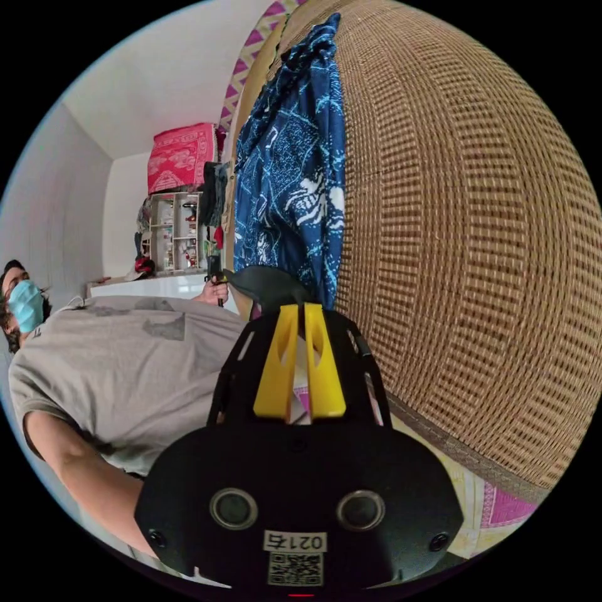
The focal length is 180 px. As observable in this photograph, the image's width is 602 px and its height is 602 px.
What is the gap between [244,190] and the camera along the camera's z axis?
43.3cm
